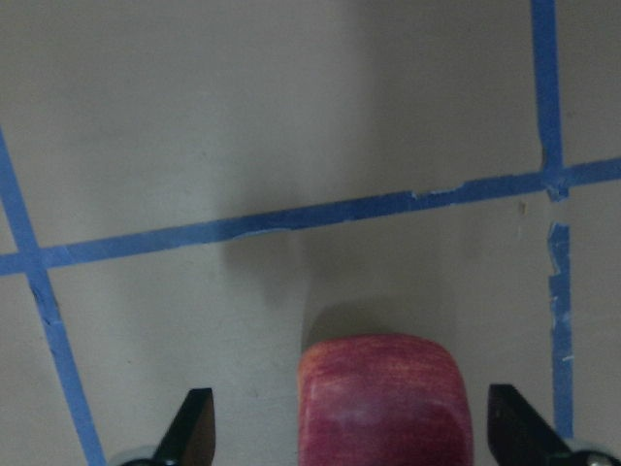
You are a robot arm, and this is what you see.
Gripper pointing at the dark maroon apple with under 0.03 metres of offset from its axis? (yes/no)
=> yes
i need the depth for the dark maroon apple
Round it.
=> 0.16 metres
